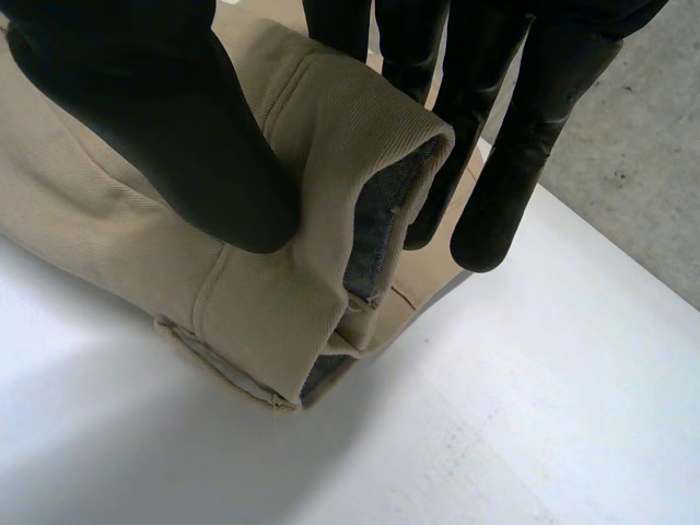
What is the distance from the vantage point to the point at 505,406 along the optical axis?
0.746ft

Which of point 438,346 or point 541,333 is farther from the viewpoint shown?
point 541,333

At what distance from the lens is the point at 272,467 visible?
0.155 m

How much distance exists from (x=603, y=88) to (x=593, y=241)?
214 mm

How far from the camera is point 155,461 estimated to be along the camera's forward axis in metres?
0.143

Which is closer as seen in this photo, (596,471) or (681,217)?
(596,471)

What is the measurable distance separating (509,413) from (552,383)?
56 millimetres

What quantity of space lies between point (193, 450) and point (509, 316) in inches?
8.77

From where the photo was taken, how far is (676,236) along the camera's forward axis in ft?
1.910

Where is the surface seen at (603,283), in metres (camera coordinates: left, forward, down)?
(-0.279, 0.464, 0.027)

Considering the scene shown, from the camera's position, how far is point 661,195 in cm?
58.2

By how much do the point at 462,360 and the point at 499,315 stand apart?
0.221 feet

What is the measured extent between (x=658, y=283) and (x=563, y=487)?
50.3cm

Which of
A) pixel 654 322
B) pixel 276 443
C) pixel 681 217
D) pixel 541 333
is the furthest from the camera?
pixel 681 217

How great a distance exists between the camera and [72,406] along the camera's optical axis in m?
0.145

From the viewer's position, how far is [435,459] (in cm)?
18.4

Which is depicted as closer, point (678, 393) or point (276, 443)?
point (276, 443)

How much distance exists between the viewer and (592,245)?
1.863 ft

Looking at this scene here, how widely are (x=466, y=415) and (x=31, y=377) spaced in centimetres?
18.3

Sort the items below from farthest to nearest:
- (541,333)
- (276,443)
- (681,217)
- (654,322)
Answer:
(681,217) → (654,322) → (541,333) → (276,443)

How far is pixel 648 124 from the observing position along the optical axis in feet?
1.881

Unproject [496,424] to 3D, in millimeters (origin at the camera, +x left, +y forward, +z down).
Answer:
(-75, 215, 83)

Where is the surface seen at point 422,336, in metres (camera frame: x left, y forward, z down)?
(-0.042, 0.239, 0.043)
